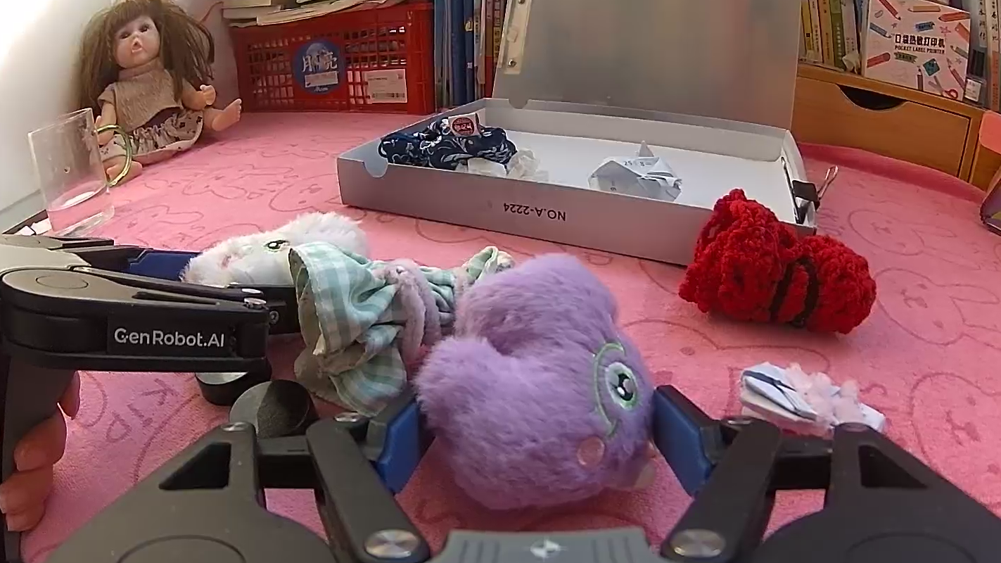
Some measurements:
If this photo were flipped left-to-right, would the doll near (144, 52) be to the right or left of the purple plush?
right
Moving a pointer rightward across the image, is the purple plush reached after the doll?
yes
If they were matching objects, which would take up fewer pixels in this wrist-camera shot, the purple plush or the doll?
the doll
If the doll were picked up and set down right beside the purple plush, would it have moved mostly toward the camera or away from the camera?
toward the camera
